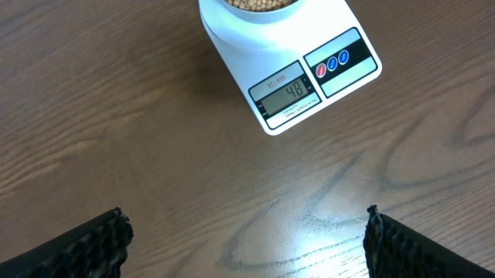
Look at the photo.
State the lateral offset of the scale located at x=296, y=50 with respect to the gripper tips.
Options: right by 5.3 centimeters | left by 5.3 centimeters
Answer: right by 5.3 centimeters
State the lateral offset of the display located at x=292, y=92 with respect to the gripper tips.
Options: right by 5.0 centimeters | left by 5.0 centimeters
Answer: right by 5.0 centimeters
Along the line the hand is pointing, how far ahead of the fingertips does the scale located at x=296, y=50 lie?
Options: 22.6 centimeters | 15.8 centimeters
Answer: 22.6 centimeters
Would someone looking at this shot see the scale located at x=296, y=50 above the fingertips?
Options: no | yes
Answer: yes
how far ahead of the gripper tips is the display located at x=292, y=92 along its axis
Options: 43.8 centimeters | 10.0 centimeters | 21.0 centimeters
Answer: 21.0 centimeters
